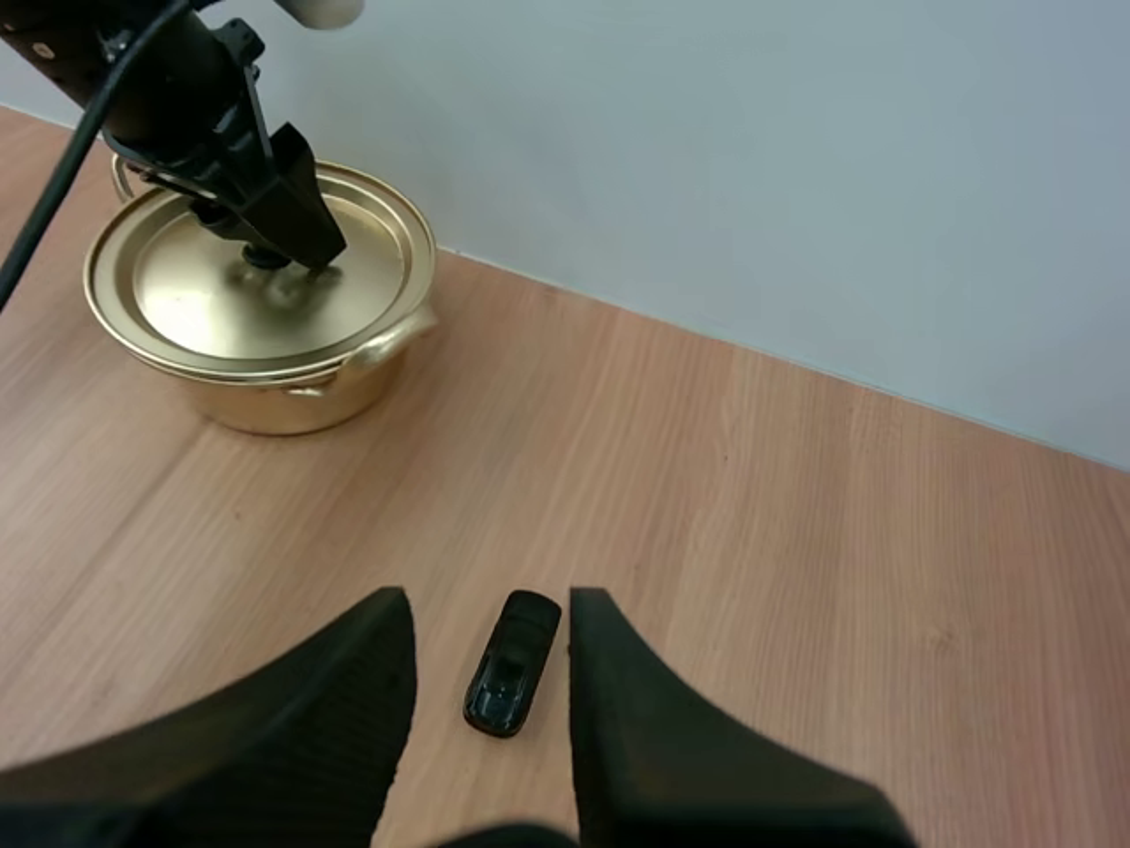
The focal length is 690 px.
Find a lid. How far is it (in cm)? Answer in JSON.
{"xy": [173, 292], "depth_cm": 33.2}
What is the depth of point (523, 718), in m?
0.294
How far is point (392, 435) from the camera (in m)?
0.384
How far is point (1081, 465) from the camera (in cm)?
43.8
